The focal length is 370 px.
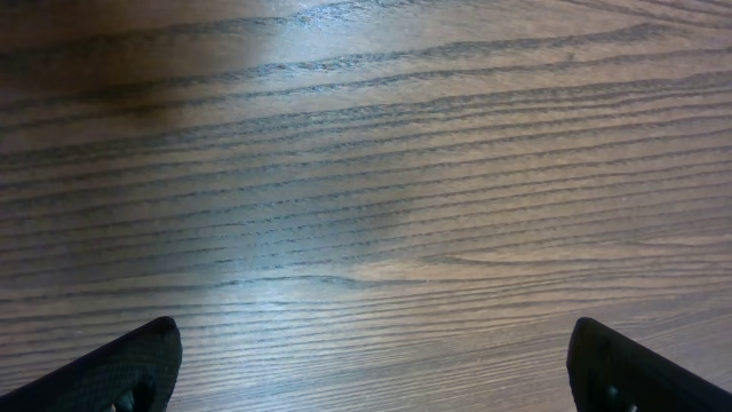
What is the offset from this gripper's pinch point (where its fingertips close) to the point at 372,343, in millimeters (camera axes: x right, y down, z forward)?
(4, 42, 111)

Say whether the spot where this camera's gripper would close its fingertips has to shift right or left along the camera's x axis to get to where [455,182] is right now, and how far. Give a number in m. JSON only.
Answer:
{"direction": "right", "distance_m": 0.043}

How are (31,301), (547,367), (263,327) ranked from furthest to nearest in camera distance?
1. (547,367)
2. (263,327)
3. (31,301)

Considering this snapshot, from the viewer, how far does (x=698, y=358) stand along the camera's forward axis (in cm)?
34.2

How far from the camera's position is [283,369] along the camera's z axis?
7.64 inches

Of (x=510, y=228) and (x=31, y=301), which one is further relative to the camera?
(x=510, y=228)

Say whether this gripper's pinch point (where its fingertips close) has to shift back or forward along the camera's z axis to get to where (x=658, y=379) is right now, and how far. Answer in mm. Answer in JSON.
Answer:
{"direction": "back", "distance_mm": 29}

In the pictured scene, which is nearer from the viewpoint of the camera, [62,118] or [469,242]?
[62,118]

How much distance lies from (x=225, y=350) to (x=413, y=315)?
0.098 metres

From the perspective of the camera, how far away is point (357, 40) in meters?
0.135

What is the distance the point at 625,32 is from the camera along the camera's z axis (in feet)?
0.546

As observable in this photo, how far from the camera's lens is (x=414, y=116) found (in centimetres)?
15.4

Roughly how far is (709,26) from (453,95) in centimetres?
13.9

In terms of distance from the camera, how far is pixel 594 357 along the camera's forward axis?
80mm

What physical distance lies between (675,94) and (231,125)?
220mm

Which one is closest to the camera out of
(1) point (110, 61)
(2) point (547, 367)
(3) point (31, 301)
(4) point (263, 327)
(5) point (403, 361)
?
(1) point (110, 61)

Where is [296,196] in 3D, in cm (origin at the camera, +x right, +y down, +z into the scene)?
(-2.9, -0.4, 15.5)

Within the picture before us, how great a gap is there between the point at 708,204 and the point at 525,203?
15.1 cm

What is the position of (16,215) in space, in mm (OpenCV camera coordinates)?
(-121, 3, 127)

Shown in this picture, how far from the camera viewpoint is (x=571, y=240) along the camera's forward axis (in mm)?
217

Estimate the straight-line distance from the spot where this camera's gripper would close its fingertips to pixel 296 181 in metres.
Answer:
0.077

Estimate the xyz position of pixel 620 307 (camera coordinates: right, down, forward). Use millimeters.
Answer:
(183, 72, 265)

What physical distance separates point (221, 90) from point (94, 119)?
4.2 cm

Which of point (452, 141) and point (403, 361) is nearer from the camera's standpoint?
point (452, 141)

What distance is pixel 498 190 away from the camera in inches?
7.26

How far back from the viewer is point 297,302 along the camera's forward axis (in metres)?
0.179

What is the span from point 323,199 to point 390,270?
0.054 m
